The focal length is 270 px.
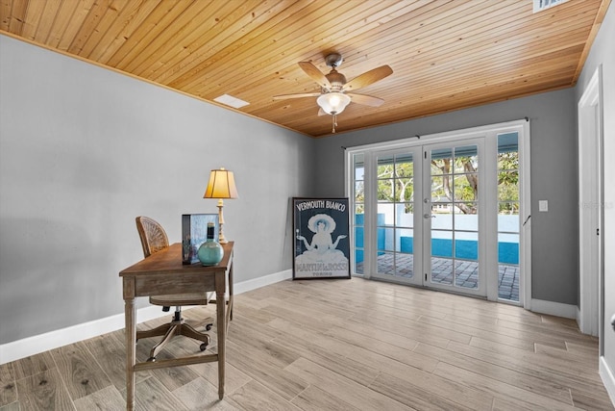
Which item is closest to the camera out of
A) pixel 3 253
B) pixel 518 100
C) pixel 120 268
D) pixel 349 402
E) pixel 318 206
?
pixel 349 402

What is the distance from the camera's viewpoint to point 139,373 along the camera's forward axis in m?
1.89

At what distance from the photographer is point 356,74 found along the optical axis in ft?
8.70

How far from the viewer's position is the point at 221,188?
2611 mm

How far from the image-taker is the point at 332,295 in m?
3.52

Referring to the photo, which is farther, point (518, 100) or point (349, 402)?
point (518, 100)

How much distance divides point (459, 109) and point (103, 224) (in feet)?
13.8

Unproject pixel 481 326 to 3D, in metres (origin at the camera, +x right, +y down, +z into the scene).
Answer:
(1.66, 1.15, 2.61)

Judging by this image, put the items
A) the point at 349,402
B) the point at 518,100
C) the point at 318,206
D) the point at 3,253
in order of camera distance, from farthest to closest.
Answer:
the point at 318,206
the point at 518,100
the point at 3,253
the point at 349,402

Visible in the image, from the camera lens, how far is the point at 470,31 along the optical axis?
1997mm

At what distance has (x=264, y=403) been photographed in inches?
63.3

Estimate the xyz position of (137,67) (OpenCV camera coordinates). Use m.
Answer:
(-1.58, -1.28, 2.55)

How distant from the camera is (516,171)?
328 cm

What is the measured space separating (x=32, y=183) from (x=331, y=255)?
3.51 m

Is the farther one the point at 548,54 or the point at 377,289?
the point at 377,289

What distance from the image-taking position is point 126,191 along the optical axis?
8.70ft

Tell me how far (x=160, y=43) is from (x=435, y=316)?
3547mm

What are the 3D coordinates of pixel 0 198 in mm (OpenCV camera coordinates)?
(-2264, -50, 2023)

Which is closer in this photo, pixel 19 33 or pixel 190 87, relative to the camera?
pixel 19 33

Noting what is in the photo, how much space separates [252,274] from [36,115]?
8.96 feet

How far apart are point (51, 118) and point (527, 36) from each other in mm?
3764

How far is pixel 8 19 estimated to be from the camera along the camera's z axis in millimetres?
1889

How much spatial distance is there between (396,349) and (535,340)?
1.26 meters
